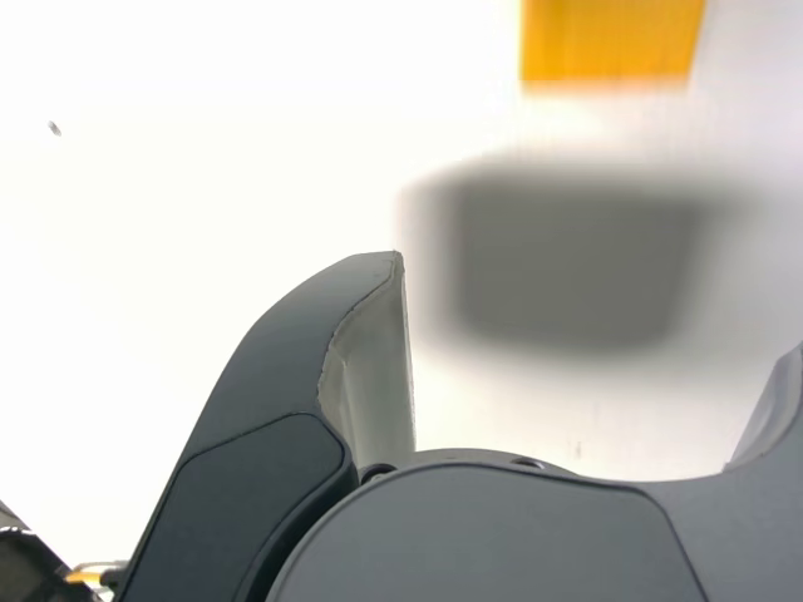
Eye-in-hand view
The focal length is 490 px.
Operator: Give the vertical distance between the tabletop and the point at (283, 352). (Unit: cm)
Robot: 11.7
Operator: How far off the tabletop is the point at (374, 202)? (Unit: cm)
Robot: 0.0
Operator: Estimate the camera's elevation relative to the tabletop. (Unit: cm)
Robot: 17.9
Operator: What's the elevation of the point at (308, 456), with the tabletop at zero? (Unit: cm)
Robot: 13.7
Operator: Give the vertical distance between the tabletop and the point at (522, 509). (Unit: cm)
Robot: 14.4
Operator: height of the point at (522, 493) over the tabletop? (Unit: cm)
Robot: 14.2
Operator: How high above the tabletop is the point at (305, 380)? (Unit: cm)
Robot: 12.4
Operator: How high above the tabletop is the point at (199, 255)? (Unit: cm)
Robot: 0.0
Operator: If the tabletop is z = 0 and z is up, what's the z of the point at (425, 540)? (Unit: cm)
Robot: 14.9
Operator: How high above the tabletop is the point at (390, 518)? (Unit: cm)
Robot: 14.7
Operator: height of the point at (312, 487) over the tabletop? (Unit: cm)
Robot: 14.2
